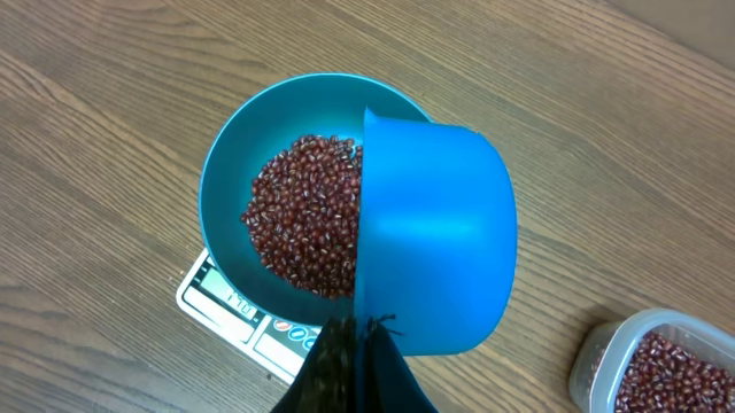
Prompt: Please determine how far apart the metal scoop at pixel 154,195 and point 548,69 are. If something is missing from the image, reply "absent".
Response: absent

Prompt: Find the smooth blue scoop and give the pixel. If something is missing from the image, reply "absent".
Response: 436,230

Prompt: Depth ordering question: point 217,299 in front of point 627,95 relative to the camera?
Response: Yes.

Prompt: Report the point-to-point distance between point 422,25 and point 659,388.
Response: 0.378 m.

